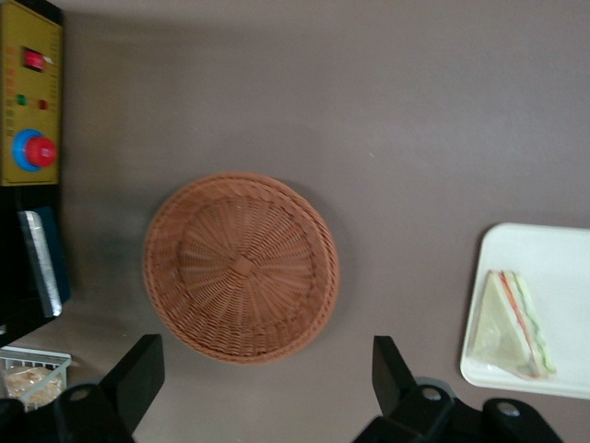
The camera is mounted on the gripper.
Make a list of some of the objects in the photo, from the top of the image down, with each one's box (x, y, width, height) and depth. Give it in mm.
1. yellow black control box: [0, 0, 63, 186]; 468 mm
2. brown wicker basket: [144, 173, 195, 191]; 563 mm
3. white rectangular tray: [461, 223, 129, 176]; 525 mm
4. white plastic basket: [0, 346, 72, 64]; 622 mm
5. packaged bread: [5, 366, 59, 43]; 604 mm

